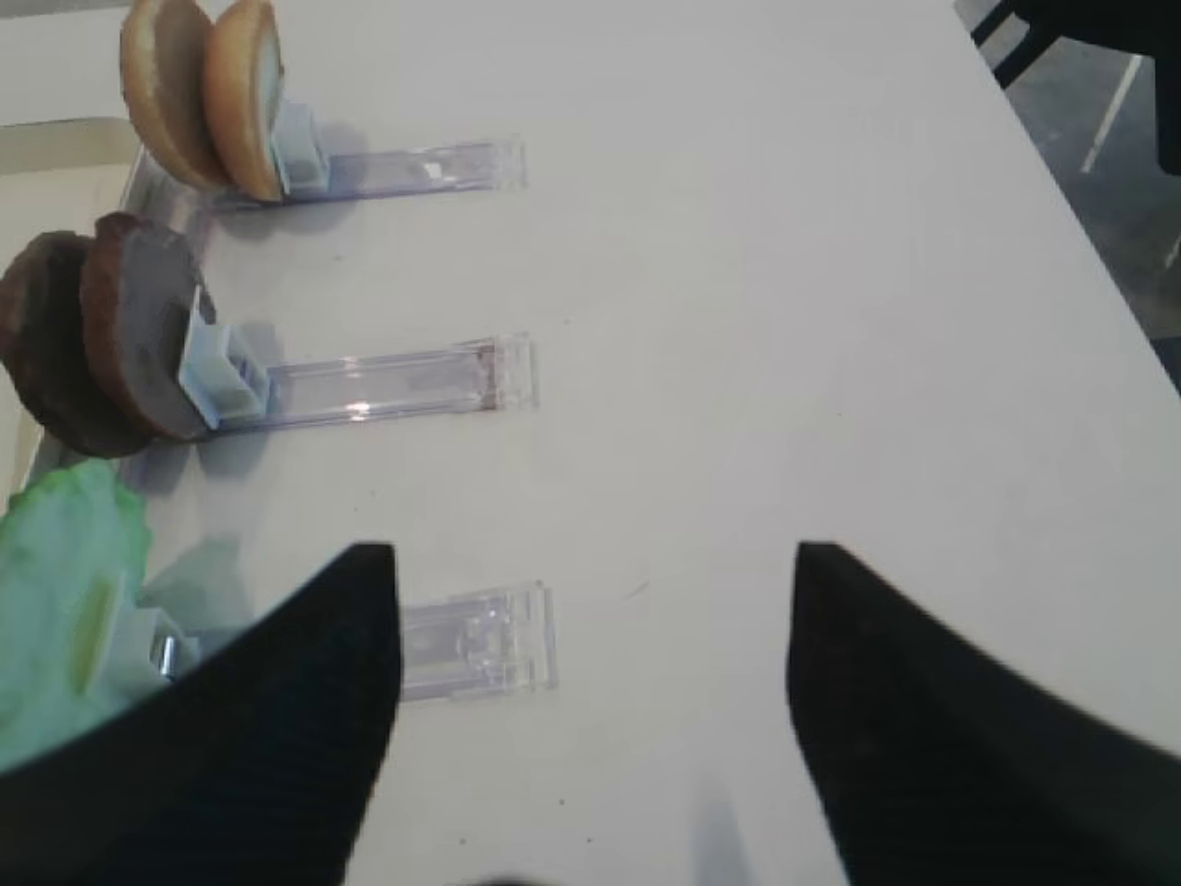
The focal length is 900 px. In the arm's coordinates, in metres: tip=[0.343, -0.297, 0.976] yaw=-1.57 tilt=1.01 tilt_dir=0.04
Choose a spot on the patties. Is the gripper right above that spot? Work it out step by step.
Patties: at (131, 349)
Spot straight below the gripper: (632, 873)
Gap right in the image ≈ -0.174 m
Gap up in the image ≈ 0.161 m
Image right, in the arm's axes = (cos(yaw), sin(yaw)) = (cos(-1.57), sin(-1.57)) = (0.001, -1.000)
Image up, in the arm's axes = (-sin(yaw), cos(yaw)) = (1.000, 0.001)
Move = gap right × image right + gap up × image up = -0.174 × (0.001, -1.000) + 0.161 × (1.000, 0.001) = (0.161, 0.174) m
Target = tip + move = (0.343, -0.297) + (0.161, 0.174) = (0.504, -0.123) m
Length of the move = √(0.161² + 0.174²) = 0.237 m
Lined up (within 0.02 m)? 0.237 ≥ 0.02, so no
